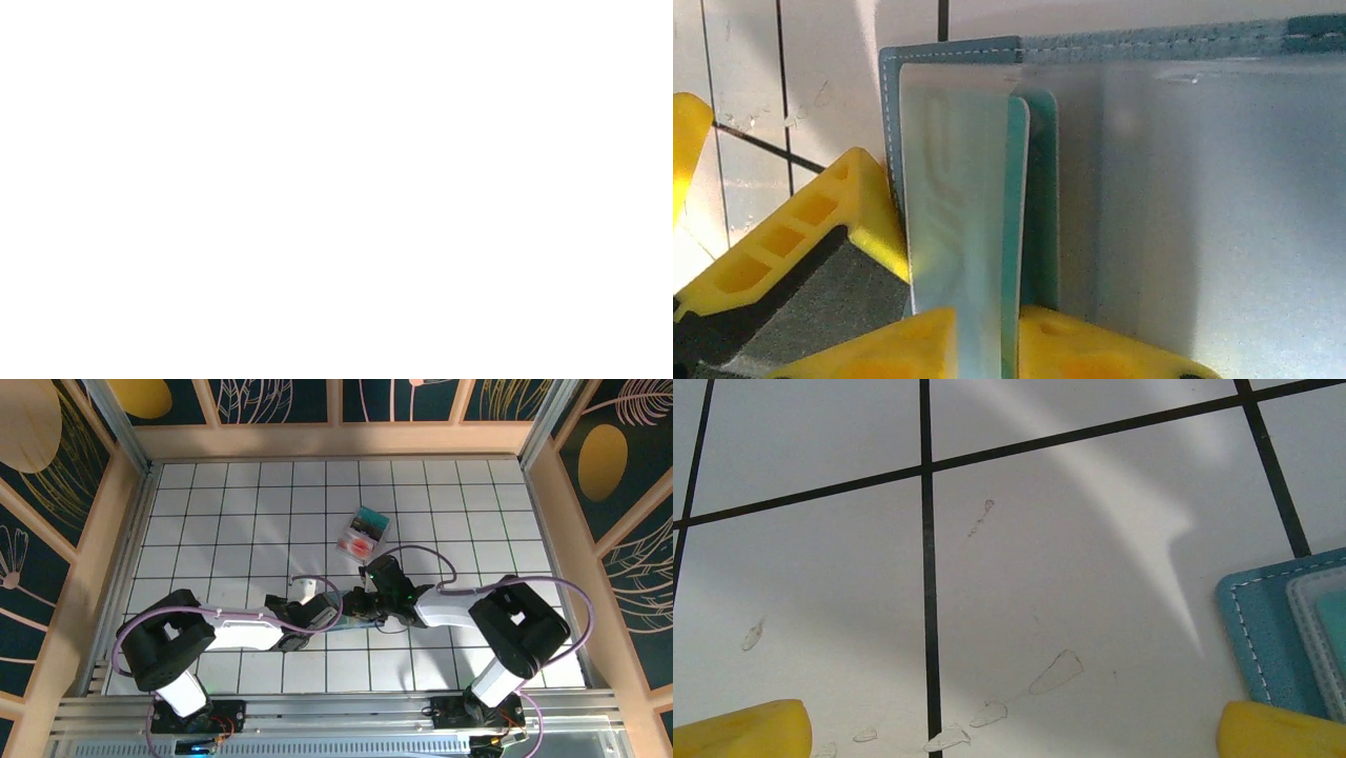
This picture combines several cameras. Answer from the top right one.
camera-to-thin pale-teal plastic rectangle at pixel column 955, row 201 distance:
10 cm.
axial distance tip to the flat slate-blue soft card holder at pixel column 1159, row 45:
1 cm.
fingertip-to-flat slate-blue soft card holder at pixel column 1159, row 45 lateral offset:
3 cm right.
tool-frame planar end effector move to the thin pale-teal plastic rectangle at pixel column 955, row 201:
1 cm left; 2 cm up.
